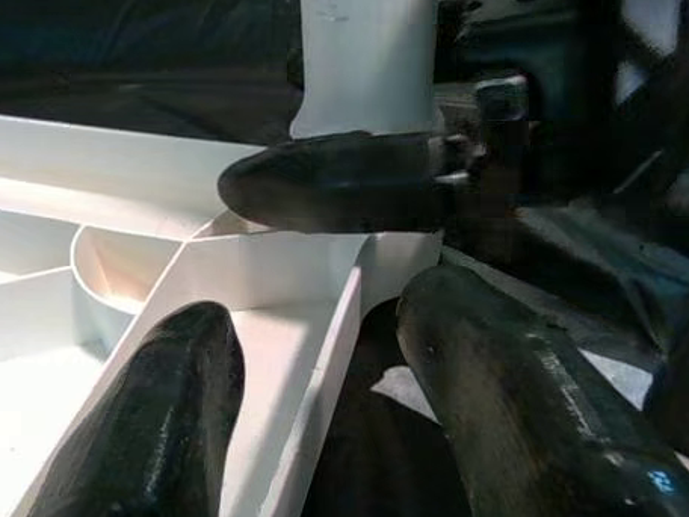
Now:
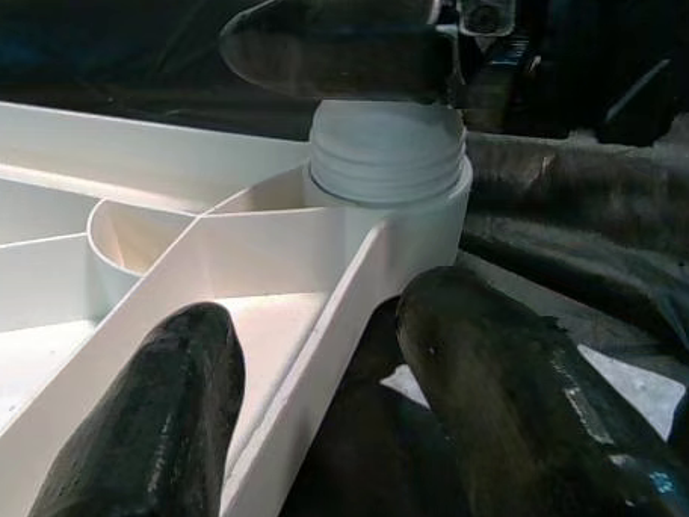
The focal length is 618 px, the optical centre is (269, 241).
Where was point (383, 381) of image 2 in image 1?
[373, 387]
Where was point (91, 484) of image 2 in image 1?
on the gripper
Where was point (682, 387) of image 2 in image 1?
[648, 376]
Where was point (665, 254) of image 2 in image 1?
[628, 238]
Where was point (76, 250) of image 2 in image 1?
[61, 282]
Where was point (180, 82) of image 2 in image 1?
[136, 61]
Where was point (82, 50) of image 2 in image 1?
[26, 28]
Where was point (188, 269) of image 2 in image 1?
[173, 296]
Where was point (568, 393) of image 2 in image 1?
on the gripper
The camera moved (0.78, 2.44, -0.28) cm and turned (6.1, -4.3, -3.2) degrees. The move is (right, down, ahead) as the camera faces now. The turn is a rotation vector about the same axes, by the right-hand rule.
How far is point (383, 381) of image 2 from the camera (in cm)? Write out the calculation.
Match in image 1: (373, 387)
Lens distortion: small
Without the rotation = (373, 387) rotated by (-6.1, 4.3, 3.2) degrees = (415, 469)
Parallax in y = 469 − 381 = 88 px
Pixels from centre = 469 − 241 = 228 px
Depth = (focal length × move down − pixels from centre × move ahead) ÷ parallax = (618 × 2.44 − 228 × (-0.28)) ÷ 88 = (1507.92 − (-63.84)) ÷ 88 = 1571.76 ÷ 88 = 17.9 cm
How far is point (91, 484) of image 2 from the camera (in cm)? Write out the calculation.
Match in image 1: it moves with the camera, so can't triangulate
Estimated depth ≈ 5.9 cm
